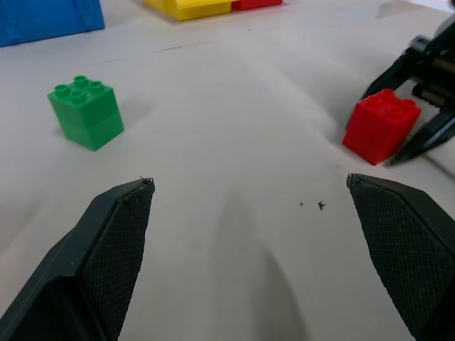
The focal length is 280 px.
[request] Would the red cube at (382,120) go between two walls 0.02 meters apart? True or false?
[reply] false
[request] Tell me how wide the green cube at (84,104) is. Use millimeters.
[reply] 44 millimeters, roughly.
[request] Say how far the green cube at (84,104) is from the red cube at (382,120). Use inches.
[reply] It's about 7.5 inches.
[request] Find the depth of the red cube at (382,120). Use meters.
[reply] Around 0.175 meters.
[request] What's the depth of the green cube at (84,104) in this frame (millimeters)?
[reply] The depth is 182 millimeters.
